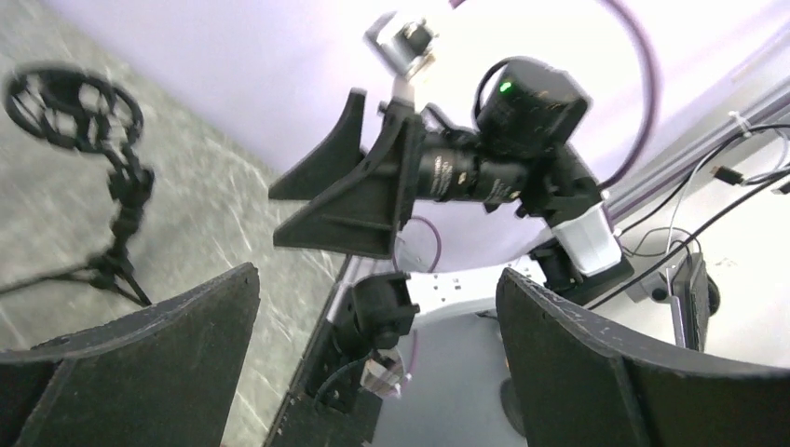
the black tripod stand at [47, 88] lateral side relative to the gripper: left
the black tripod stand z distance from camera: 0.318 m
